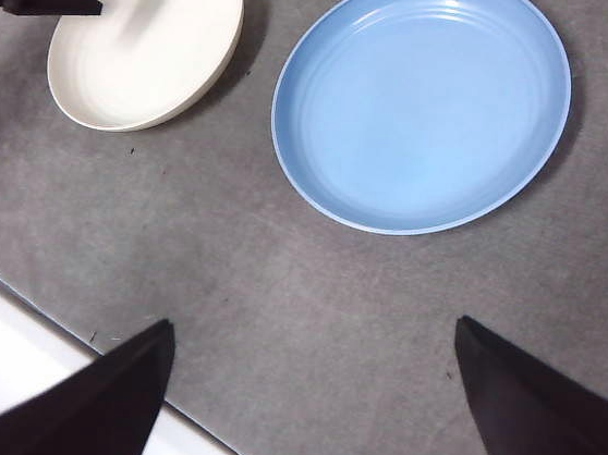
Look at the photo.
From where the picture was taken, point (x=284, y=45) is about 41.0 centimeters away.
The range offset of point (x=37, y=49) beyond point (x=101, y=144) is 6.8 centimeters.
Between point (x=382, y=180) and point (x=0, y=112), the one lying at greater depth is point (x=0, y=112).
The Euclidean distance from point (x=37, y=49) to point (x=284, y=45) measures 28.2 centimeters.
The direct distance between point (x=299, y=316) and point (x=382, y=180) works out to 11.1 centimeters.
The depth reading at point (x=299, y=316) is 33.9 centimeters.
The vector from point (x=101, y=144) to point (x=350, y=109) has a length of 23.1 centimeters.
